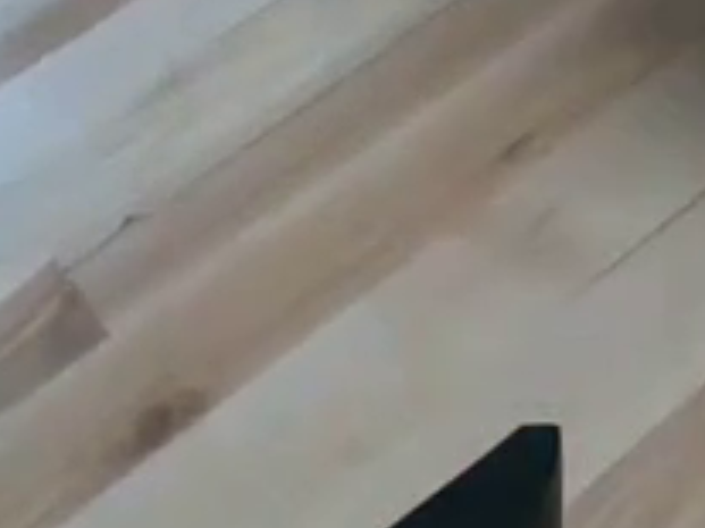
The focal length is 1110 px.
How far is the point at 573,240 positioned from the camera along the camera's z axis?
0.294 metres

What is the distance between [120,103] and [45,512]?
14.8cm

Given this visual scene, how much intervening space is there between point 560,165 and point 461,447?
92 millimetres

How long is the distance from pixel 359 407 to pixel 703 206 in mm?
105

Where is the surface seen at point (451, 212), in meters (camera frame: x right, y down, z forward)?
(0.029, -0.014, 0.314)

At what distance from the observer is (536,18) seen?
353mm

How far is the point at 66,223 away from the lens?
0.363 meters

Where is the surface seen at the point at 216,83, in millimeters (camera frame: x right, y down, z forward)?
(-42, -59, 382)

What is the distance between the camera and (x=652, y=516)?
24.0 centimetres

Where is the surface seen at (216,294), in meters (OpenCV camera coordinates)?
(-0.036, 0.009, 0.325)

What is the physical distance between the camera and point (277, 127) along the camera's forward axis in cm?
36.0

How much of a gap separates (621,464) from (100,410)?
141 mm

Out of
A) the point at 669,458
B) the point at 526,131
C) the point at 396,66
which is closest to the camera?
the point at 669,458

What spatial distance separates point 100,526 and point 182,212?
100mm

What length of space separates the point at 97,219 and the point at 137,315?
4.5cm

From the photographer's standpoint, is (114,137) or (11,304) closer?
(11,304)

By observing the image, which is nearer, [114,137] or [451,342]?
[451,342]

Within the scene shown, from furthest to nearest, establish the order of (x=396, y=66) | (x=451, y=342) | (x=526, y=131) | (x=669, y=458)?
1. (x=396, y=66)
2. (x=526, y=131)
3. (x=451, y=342)
4. (x=669, y=458)

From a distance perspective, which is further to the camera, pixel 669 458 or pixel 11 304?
pixel 11 304

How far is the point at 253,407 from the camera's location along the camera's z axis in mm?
295

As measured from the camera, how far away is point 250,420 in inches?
11.56

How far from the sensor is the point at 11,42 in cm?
43.1

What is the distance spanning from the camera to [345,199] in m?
0.331
